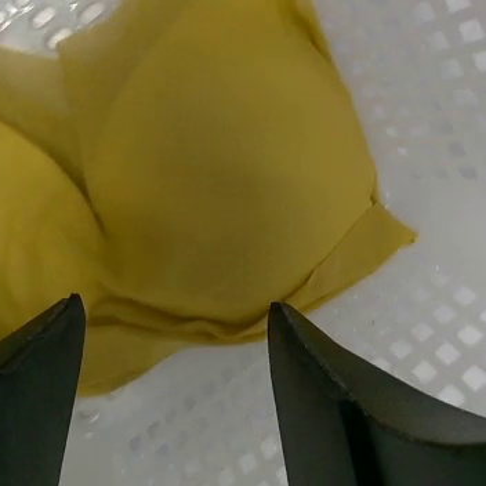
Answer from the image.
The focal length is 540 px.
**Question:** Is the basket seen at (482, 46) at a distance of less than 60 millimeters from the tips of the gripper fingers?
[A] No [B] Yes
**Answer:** A

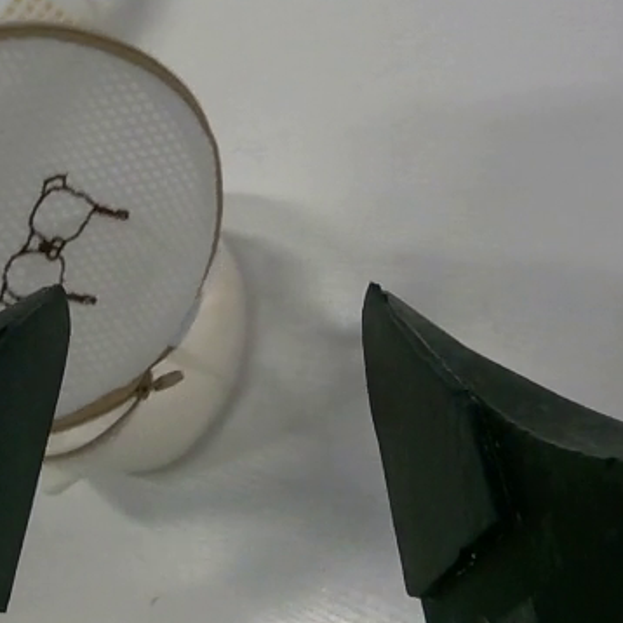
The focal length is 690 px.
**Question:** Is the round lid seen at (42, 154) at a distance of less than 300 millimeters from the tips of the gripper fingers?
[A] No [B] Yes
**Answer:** B

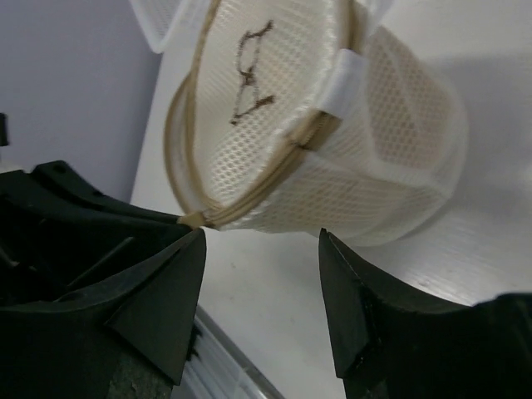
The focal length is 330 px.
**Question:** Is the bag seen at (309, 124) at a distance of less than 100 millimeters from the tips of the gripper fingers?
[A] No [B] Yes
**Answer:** B

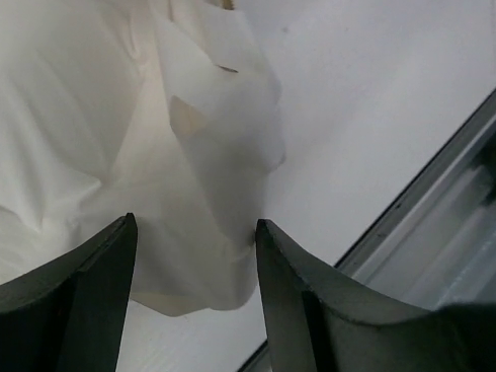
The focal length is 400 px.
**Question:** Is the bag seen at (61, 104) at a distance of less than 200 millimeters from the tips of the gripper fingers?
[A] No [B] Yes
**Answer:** B

